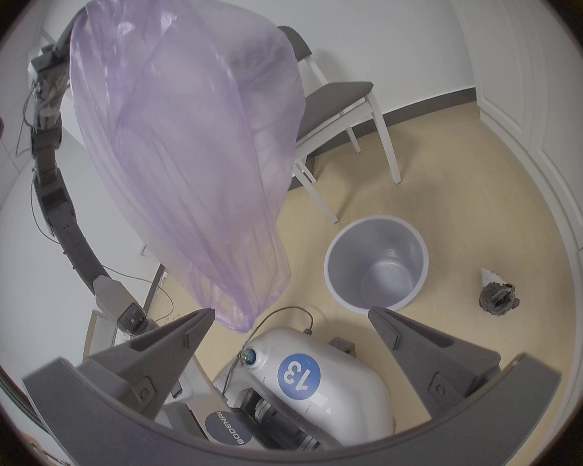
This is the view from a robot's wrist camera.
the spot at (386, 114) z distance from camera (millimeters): 782
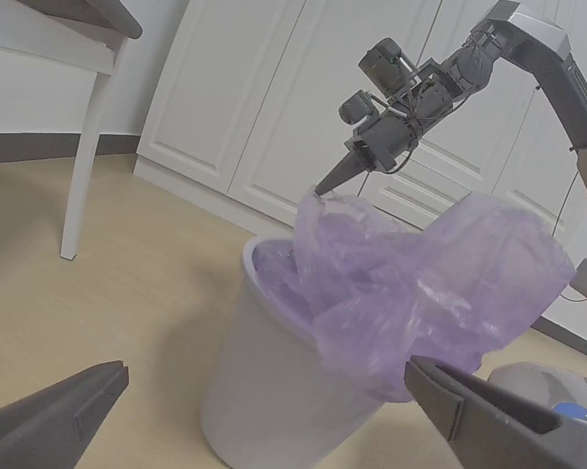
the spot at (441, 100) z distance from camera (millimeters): 341
